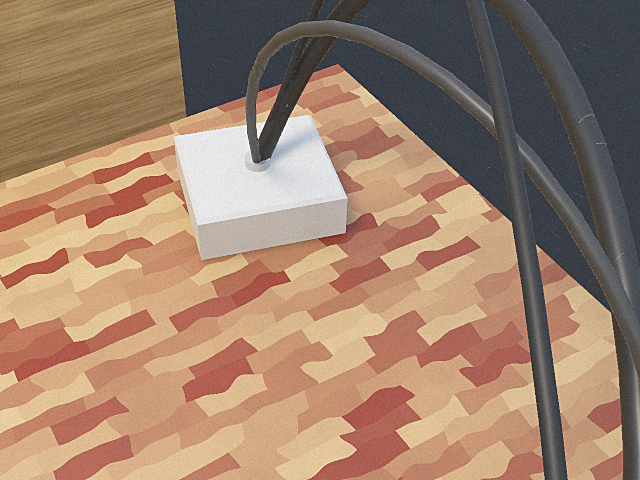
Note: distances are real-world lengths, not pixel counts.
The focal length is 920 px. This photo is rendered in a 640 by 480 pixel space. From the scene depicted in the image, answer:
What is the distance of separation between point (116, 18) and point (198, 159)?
40.3 centimetres

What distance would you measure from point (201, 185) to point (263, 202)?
0.116ft

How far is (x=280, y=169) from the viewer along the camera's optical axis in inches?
19.45

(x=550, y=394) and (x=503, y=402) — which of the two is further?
(x=503, y=402)

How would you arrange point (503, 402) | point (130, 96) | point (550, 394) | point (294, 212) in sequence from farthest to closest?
point (130, 96), point (294, 212), point (503, 402), point (550, 394)

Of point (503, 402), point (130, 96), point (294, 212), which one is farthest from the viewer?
point (130, 96)

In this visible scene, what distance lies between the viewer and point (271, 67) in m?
2.086

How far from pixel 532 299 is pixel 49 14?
721mm

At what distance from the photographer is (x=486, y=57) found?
21.4 cm

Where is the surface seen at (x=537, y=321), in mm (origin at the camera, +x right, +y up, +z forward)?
(41, -16, 175)

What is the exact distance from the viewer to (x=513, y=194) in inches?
7.48

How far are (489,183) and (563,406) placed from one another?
1.427 m

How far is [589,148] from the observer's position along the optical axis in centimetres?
28.7

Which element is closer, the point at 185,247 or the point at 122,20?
the point at 185,247

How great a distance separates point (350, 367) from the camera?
1.442ft

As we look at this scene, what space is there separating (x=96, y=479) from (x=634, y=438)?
23.8cm

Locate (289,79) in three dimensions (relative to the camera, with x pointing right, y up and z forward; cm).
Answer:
(-1.6, 8.2, 46.9)

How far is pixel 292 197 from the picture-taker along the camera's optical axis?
0.479 metres

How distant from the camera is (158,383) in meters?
0.431

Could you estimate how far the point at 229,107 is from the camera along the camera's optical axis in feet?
1.903

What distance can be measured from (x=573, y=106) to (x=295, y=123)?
0.806 ft

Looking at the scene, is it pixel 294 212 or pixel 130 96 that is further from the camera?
pixel 130 96

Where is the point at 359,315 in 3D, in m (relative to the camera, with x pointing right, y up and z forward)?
(0.020, -0.038, 0.462)
